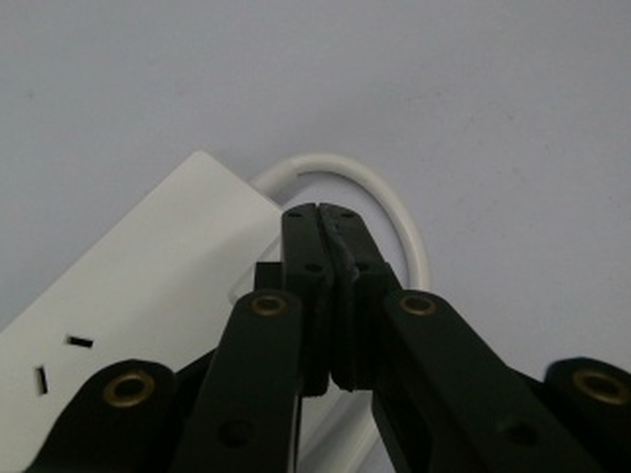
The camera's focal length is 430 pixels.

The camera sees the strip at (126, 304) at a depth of 12.2 centimeters.
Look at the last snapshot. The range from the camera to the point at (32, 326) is 11.8 centimeters.
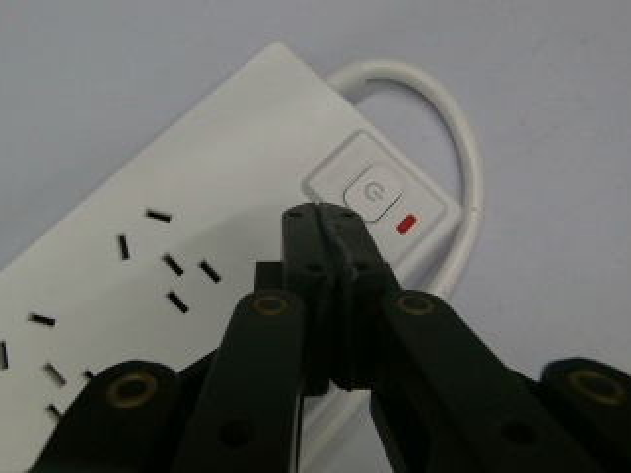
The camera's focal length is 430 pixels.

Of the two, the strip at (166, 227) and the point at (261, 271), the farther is the strip at (166, 227).
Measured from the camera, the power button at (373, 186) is 13.2 centimeters away.
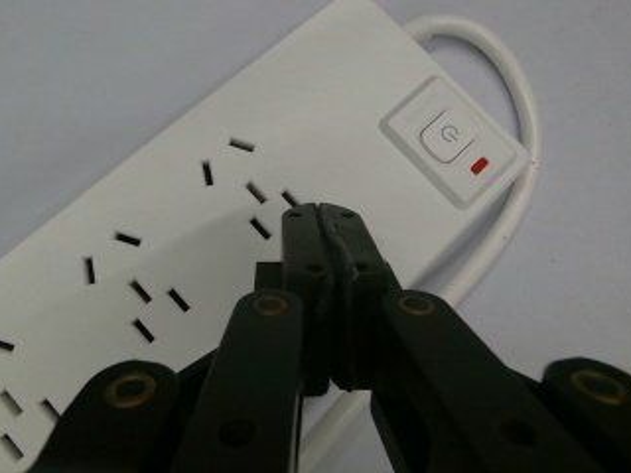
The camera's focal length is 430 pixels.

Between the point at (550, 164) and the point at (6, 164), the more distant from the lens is the point at (550, 164).
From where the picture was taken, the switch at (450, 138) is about 13.7 centimeters away.
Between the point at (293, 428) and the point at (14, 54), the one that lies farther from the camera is the point at (14, 54).
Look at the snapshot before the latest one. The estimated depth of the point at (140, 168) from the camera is 12.9 centimeters.
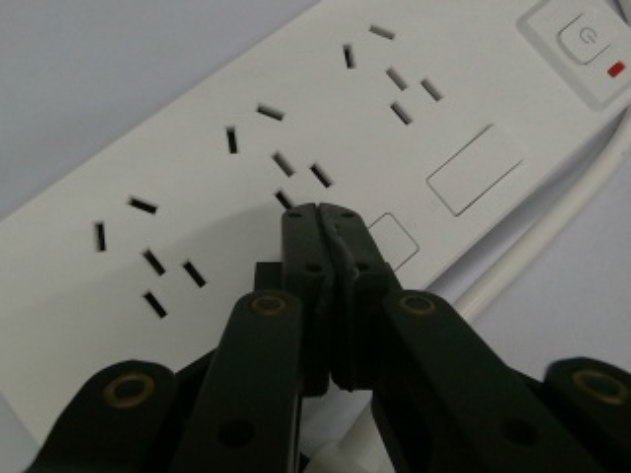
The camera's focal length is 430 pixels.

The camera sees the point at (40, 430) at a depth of 10.0 centimeters.
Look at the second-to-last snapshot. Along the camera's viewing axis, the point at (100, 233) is 12.0 centimeters out.
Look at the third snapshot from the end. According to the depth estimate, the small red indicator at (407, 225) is 13.1 centimeters from the camera.
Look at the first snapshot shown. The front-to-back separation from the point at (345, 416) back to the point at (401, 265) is 2.1 centimeters.
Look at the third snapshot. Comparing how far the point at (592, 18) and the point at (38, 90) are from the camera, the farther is the point at (592, 18).
